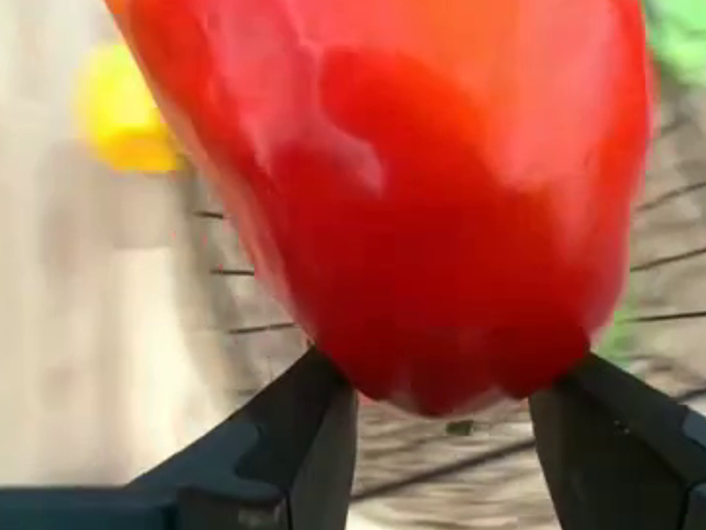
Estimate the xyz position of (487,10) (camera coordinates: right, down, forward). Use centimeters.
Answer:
(1.4, -2.6, 6.4)

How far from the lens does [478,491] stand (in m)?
0.391

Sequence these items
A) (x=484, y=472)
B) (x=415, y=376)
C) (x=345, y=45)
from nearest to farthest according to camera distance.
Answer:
(x=345, y=45), (x=415, y=376), (x=484, y=472)

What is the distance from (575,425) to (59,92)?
18.50 inches

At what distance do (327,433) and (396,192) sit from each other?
2.9cm

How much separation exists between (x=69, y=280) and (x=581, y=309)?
43.0cm

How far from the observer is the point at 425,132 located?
0.066 metres

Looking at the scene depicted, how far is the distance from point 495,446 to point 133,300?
0.848 ft

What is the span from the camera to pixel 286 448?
6.6cm

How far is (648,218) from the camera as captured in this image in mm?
395

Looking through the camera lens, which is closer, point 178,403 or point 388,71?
point 388,71

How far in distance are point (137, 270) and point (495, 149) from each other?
16.13 inches

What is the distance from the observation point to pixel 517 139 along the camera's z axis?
67mm

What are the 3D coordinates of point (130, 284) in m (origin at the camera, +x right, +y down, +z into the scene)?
(-0.151, 0.013, 0.443)

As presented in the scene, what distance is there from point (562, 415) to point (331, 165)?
48 millimetres

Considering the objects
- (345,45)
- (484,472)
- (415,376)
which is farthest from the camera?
(484,472)

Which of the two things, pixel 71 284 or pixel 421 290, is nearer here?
pixel 421 290

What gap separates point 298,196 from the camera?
0.242 ft

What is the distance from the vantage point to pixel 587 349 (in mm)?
89

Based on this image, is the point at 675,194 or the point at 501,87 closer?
the point at 501,87

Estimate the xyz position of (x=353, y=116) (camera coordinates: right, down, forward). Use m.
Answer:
(0.000, -0.016, 0.067)

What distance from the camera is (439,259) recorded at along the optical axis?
0.073m

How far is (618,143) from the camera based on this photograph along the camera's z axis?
0.075 meters
